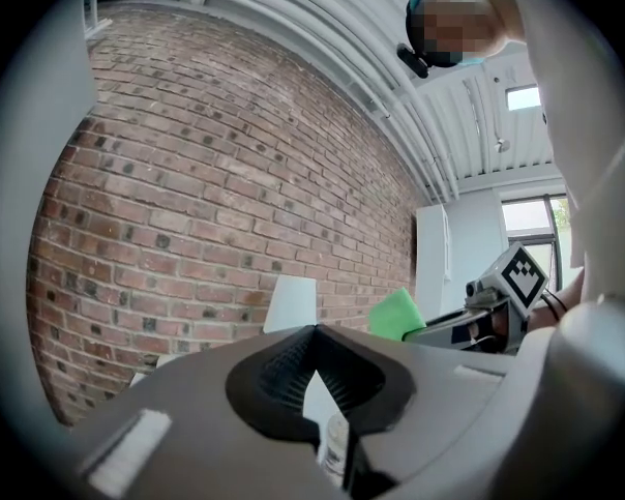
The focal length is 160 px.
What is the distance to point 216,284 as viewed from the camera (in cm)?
42.4

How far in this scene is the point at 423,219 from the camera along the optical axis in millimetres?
1307

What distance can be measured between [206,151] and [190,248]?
31.7cm

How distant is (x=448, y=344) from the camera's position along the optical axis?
0.118 meters

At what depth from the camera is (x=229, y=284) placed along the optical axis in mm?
446

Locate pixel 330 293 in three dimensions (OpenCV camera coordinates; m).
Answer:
(0.083, 0.201, 0.700)

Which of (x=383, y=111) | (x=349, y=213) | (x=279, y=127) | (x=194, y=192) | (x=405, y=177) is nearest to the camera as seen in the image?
(x=194, y=192)

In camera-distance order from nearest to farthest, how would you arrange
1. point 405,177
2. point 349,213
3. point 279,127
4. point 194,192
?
1. point 194,192
2. point 279,127
3. point 349,213
4. point 405,177

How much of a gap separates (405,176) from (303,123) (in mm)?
1360

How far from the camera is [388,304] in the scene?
0.193 meters

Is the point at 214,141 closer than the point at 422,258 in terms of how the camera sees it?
Yes

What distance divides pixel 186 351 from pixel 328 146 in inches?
41.58

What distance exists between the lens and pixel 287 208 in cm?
58.4

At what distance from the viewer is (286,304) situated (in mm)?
399

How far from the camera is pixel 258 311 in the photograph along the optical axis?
0.495 meters

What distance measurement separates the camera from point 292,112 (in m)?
0.614

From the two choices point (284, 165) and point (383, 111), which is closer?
point (284, 165)

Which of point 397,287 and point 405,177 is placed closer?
point 397,287

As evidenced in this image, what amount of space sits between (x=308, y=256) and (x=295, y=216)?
168 mm

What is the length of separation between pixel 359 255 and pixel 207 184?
768 millimetres

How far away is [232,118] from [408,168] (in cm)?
192.3

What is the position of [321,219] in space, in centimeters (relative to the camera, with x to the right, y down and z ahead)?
(3.9, -13.5, 68.8)

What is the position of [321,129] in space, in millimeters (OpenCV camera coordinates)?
(44, -653, 724)
